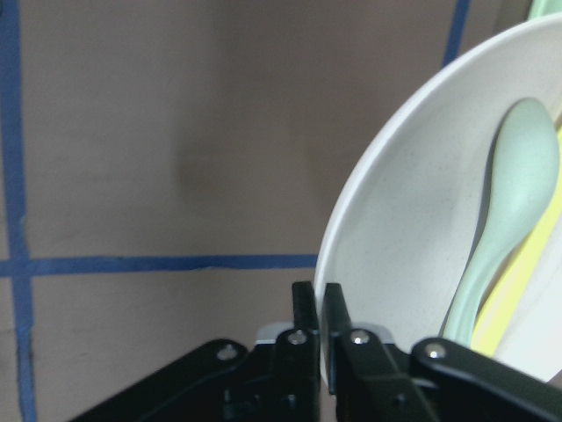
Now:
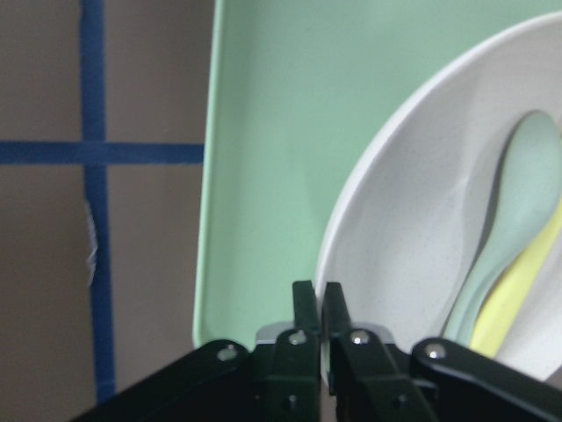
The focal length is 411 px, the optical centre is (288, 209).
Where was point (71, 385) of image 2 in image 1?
[438, 54]
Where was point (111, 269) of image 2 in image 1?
out of view
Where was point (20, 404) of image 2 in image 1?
[403, 60]
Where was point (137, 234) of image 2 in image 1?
out of view
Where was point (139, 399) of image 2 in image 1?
on the gripper
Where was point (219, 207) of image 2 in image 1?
out of view
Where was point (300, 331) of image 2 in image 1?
on the gripper
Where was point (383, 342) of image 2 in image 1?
on the gripper
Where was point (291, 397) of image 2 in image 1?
on the gripper
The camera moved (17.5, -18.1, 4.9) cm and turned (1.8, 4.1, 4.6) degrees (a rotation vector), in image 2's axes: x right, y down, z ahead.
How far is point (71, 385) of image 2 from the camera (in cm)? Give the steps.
Match in image 1: (438, 54)
Lens distortion: small
Corrected for the turn = (438, 54) rotated by (-1.8, -4.1, -4.6) degrees = (392, 62)
Parallax in y = 62 - 385 = -323 px
Pixels from centre = 62 - 209 = -147 px
Depth = (focal length · move down - pixels from centre · move ahead) / parallax = (411 · (-18.1) - (-147) · 4.9) / (-323) = (-7439.1 - (-720.3)) / (-323) = -6718.8 / (-323) = 20.8 cm
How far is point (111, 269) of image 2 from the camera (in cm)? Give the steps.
Match in image 1: out of view, so can't triangulate
Depth by eye ≈ 20.1 cm
